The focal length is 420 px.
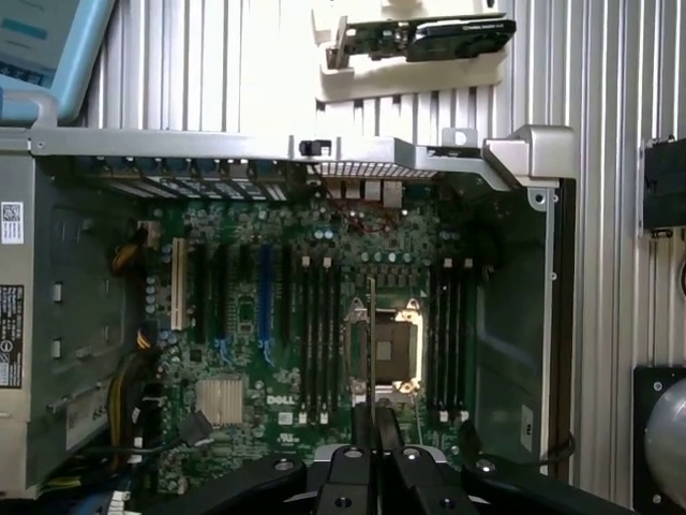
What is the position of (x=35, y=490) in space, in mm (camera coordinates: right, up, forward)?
(-236, -176, 322)

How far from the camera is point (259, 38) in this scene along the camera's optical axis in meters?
0.432

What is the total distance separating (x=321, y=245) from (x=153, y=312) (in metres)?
0.174

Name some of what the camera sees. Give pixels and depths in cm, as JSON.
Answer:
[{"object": "white holder", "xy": [428, 77], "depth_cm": 43.2}, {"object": "graphics card", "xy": [423, 38], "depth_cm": 36.1}, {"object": "computer case", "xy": [524, 149], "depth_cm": 27.1}]

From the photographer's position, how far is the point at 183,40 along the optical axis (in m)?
0.427

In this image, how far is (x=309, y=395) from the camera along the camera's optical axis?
0.412 metres

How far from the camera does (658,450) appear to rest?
43.4cm

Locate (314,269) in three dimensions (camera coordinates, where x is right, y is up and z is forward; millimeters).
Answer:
(-27, -7, 411)

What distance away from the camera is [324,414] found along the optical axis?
0.403 m

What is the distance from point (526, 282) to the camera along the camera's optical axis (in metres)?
0.314

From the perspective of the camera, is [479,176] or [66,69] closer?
[479,176]

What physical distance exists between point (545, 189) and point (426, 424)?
258 mm

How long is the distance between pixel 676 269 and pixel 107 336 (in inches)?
22.39

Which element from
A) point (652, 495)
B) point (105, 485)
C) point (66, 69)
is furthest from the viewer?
point (652, 495)

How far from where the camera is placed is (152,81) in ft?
1.389

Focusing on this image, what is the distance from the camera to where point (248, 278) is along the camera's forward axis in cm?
41.1

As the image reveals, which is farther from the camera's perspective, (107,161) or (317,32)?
(317,32)

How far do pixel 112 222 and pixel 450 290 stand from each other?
314 millimetres
